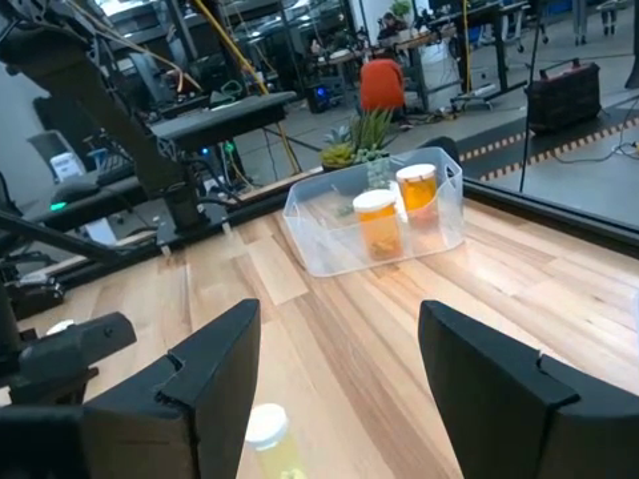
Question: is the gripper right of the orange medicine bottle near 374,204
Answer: No

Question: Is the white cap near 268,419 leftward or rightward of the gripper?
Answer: Left

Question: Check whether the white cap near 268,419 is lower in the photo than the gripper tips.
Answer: Yes

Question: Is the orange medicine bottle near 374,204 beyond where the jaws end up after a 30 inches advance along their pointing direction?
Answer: No

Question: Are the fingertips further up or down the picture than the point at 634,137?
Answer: Down

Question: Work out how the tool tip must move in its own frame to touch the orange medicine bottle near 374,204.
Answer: Right 2.6 inches; down 2.8 inches; forward 14.1 inches

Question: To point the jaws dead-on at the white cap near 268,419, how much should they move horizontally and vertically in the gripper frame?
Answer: Left 1.2 inches; down 4.8 inches

